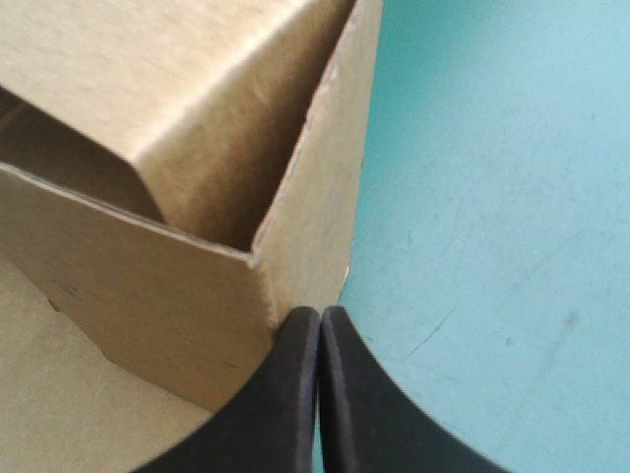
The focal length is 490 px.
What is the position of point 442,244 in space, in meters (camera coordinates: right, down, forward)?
(0.077, 0.019, 0.291)

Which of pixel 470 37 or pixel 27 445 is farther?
pixel 470 37

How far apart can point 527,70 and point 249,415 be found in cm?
35.5

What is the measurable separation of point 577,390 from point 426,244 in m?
0.106

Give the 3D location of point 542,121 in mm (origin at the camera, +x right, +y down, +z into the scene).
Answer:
(156, -63, 335)

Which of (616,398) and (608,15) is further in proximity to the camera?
(608,15)

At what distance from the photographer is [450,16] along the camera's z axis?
0.385 meters

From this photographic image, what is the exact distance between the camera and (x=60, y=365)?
0.257m

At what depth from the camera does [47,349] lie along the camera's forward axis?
26.1 cm

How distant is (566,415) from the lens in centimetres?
24.5

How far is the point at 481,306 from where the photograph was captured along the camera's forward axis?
27.3cm

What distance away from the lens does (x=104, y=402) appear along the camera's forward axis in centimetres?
24.8

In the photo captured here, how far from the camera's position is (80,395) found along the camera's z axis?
0.249 m

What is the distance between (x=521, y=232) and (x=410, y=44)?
6.57 inches

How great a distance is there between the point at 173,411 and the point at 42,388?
0.069m

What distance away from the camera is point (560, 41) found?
0.370 m
